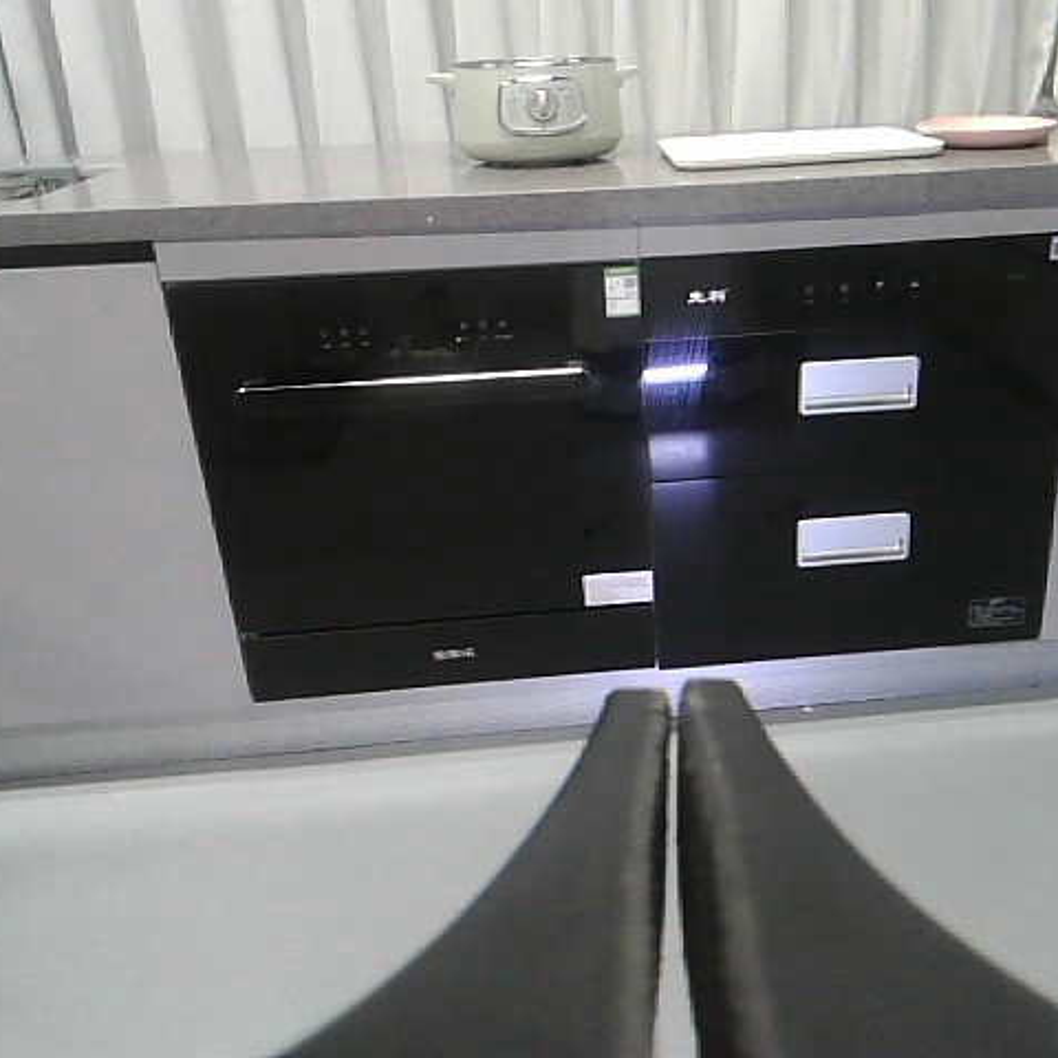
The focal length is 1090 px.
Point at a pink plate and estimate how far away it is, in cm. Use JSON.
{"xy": [990, 131], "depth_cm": 150.1}
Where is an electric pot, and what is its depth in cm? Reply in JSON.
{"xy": [521, 111], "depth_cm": 146.7}
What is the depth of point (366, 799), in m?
1.54
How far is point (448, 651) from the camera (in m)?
1.58
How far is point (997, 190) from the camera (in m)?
1.38
